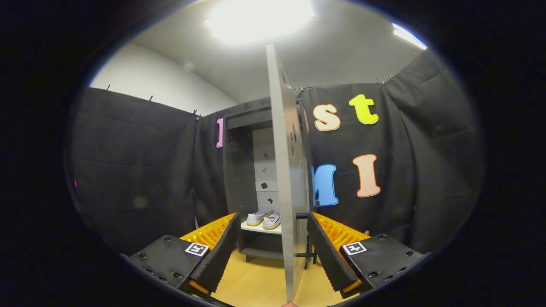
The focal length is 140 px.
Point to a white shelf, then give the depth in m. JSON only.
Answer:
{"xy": [261, 228], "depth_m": 0.560}

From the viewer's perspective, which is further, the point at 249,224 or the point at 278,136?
the point at 249,224

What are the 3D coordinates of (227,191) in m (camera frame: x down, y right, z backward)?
(0.164, -0.215, -0.583)

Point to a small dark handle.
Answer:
[302,216]

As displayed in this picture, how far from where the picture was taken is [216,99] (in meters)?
2.28

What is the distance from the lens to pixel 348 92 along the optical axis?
2.733 ft

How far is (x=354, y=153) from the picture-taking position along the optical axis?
0.79 meters

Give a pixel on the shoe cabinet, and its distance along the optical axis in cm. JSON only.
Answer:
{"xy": [241, 170], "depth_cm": 72.1}

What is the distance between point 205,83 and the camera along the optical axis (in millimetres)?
1998

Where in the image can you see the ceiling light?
(260, 17)

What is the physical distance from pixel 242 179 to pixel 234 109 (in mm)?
786

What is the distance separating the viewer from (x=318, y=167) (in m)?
0.86

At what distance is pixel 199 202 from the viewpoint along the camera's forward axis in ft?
3.46

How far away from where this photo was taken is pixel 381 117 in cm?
71.9

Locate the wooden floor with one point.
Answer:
[260, 281]

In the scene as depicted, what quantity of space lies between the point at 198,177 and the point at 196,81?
1.98 m

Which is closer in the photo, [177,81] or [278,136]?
[278,136]

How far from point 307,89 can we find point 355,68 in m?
1.55

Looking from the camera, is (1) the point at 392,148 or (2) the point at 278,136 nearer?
(2) the point at 278,136

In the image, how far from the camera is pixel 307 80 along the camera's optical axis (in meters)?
2.06

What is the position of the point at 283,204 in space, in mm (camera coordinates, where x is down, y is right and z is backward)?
(61, 9, -157)

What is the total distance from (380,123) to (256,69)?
7.020 feet
